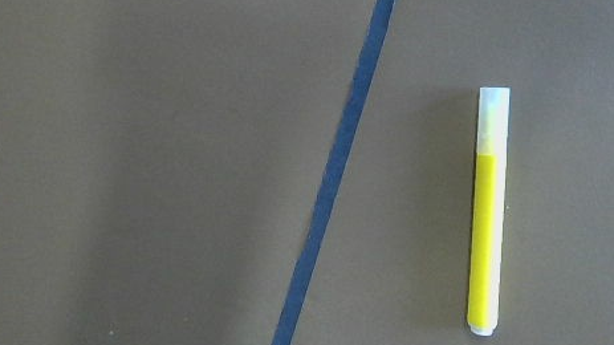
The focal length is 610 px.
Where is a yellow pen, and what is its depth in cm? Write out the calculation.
Location: (490, 220)
Edge pixels: (481, 335), (494, 88)
Size in pixels = √((494 − 481)² + (335 − 88)²) = 247 px
Physical size ≈ 13.3 cm
Depth = focal length × physical size / size in pixels = 610 × 13.3 / 247 = 32.8 cm
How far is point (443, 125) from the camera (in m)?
0.333
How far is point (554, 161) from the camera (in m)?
0.332
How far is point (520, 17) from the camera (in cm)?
32.8
